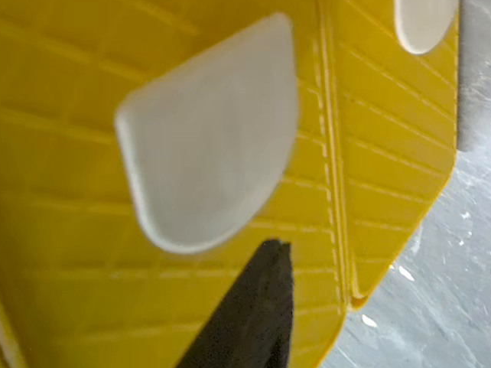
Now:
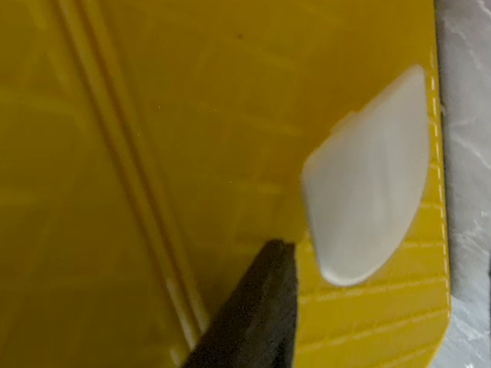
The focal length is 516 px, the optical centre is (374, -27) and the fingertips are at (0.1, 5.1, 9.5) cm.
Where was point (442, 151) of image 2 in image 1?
[459, 12]
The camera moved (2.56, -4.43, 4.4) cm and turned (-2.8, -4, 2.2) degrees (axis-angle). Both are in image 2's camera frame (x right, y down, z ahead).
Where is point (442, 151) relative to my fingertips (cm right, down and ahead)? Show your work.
Match in image 1: (459, 12)
Lens distortion: small
Without the rotation = (459, 12) rotated by (2.8, 4, -2.2) degrees = (497, -17)
Shift in y = -17 - 151 = -168 px
Pixels from centre = -17 - (-27) = 10 px
Depth = (focal length * move down - pixels from centre * move ahead) / shift = (516 * (-4.43) - 10 * 4.4) / (-168) = (-2285.88 - 44) / (-168) = -2329.88 / (-168) = 13.9 cm
Right of the camera: about 1.8 cm
Down from the camera: about 4.5 cm
Offset = (right, down, depth) - fingertips = (1.8, 4.5, 13.9) - (0.1, 5.1, 9.5) = (1.7, -0.6, 4.4) cm
Between the fingers? no
